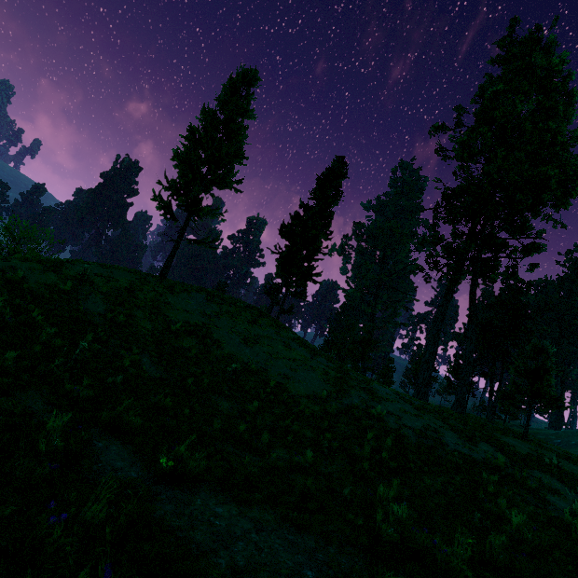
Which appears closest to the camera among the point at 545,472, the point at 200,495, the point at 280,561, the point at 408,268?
the point at 280,561

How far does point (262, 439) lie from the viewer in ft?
23.6

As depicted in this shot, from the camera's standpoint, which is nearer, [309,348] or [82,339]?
[82,339]

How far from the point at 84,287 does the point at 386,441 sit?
1334 cm

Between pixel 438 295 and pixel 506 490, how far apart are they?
79233 millimetres

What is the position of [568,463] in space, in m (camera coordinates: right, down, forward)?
(14.02, 8.78, 14.92)

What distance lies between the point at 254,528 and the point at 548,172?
108 feet

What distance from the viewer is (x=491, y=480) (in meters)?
8.61

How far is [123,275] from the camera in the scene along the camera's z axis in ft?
51.6

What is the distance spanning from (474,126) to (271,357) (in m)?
34.4

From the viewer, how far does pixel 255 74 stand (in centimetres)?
2150

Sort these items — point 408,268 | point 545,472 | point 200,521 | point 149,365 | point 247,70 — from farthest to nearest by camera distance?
point 408,268 > point 247,70 > point 545,472 > point 149,365 > point 200,521

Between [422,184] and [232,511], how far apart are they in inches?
3245

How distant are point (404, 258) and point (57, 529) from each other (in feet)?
237

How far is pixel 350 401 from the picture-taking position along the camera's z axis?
13.8 m

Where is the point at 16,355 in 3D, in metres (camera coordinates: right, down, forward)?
(-5.15, 1.27, 5.64)

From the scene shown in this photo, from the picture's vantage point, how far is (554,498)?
9528 mm

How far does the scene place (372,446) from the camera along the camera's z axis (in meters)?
9.65

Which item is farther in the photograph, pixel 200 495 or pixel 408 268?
pixel 408 268

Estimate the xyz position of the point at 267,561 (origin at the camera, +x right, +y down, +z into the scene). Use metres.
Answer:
(-0.22, 2.76, 3.00)

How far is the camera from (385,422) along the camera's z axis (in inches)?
488

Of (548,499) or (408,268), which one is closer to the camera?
(548,499)

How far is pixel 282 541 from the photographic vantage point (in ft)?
11.2
